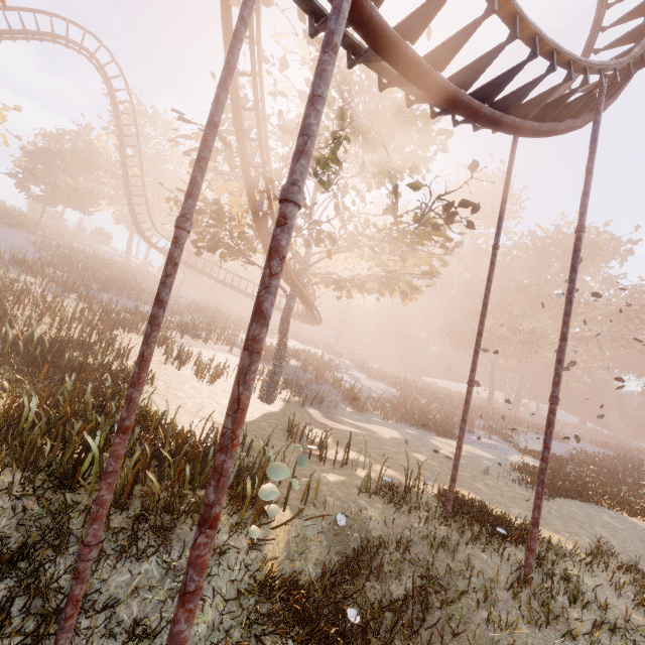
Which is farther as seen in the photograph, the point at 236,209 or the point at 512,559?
the point at 236,209

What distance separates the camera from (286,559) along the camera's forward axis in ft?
19.5

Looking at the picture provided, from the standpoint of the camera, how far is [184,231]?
4.10 meters

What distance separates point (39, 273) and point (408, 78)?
100 feet

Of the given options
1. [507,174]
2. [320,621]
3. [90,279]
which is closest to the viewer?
[320,621]

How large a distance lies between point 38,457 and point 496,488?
1480 cm

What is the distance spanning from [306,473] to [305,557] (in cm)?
330

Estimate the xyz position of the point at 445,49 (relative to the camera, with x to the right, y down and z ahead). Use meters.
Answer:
(2.09, -4.62, 5.46)

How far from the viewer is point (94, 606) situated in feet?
14.1

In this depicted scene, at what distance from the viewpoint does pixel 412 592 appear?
6188mm

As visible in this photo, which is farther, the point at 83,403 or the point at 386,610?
the point at 83,403

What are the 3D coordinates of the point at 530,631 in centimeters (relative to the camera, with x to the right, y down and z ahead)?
(352, 523, 546)

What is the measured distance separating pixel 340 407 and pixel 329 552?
15.4 meters

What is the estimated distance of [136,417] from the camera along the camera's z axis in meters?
10.5

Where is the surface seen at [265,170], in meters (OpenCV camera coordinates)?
(-2.13, -5.68, 12.08)

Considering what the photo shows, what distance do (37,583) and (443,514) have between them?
8250 millimetres

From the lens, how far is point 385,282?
62.3ft

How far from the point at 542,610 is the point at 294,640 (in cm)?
449

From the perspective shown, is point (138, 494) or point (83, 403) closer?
point (138, 494)

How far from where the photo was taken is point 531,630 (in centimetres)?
540

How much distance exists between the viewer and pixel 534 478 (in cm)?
1478

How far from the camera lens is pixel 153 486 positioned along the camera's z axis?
621 centimetres

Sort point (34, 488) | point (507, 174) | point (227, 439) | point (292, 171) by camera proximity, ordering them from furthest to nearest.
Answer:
point (507, 174) > point (34, 488) > point (292, 171) > point (227, 439)
